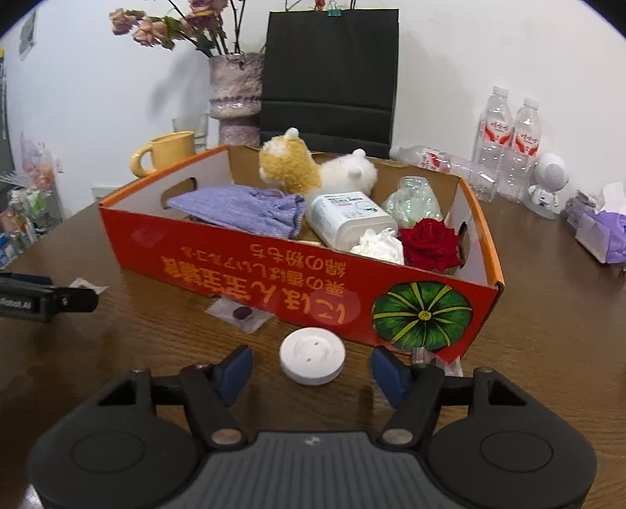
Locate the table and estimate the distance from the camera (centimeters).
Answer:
(548, 313), 22.3 centimeters

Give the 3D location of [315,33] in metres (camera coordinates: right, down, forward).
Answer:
(0.002, -0.450, 0.384)

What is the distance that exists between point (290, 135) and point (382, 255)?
0.159 m

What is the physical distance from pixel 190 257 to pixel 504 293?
28.6 cm

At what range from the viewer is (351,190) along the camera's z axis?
308 mm

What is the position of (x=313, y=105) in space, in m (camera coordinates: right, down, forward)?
(0.000, -0.326, 0.467)

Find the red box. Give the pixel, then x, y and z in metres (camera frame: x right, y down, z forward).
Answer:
[274, 282], at (-0.025, 0.000, 0.186)

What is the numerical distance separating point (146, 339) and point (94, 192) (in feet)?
4.240

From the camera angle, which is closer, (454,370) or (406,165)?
(454,370)

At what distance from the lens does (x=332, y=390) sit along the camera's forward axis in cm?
16.7

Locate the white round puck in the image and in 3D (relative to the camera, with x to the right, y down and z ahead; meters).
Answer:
(312, 355), at (-0.001, 0.045, 0.177)

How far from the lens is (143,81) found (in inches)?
25.18

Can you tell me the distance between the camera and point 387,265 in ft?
0.488

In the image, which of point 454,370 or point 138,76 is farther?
point 138,76

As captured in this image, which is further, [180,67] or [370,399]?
[180,67]

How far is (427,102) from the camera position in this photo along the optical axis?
0.486 meters

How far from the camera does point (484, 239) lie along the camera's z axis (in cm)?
18.0

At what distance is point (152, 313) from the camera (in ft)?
0.690

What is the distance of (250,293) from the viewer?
0.202 meters

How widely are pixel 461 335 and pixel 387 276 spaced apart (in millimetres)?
61
